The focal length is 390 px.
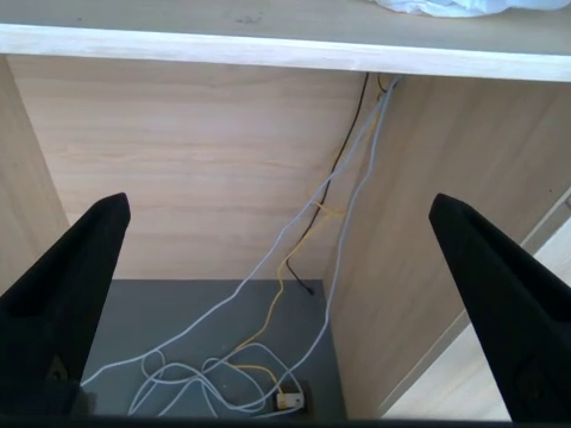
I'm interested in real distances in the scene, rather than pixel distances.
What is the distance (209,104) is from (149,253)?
0.536 m

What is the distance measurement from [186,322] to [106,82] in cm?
70.6

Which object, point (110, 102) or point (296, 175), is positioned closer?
point (110, 102)

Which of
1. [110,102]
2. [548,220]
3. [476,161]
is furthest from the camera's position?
[110,102]

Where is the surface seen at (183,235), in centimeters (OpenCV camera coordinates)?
(-29.1, 6.5, 112.2)

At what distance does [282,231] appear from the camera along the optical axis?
113.7 cm

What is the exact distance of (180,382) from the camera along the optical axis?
105.1cm

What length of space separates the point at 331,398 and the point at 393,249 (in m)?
0.517

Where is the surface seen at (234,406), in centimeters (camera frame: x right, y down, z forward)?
(-13.3, 50.9, 103.3)

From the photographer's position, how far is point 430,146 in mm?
699

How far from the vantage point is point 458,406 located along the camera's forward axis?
83.0cm

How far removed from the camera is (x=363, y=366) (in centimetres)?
97.0

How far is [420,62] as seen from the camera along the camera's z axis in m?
0.260

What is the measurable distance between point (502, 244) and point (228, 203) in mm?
965

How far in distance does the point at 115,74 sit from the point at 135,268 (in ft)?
2.078

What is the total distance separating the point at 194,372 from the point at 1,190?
666mm

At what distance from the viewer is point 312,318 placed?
1.221 metres

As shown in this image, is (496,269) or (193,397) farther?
(193,397)

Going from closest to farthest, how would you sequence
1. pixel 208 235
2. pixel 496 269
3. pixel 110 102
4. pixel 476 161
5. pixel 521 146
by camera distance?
pixel 496 269, pixel 521 146, pixel 476 161, pixel 110 102, pixel 208 235

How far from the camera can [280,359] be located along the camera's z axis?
1.124 m

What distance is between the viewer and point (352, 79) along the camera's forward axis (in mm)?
839

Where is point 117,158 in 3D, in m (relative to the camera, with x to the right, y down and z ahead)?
(-0.398, -0.130, 0.915)

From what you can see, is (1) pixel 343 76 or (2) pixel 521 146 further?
(1) pixel 343 76
